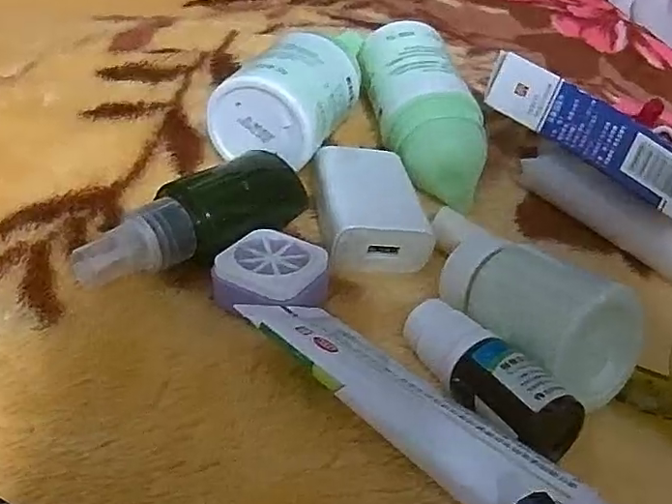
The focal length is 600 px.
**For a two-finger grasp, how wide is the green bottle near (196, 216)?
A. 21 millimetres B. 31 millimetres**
B

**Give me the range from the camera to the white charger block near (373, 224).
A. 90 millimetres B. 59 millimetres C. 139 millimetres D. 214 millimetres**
D

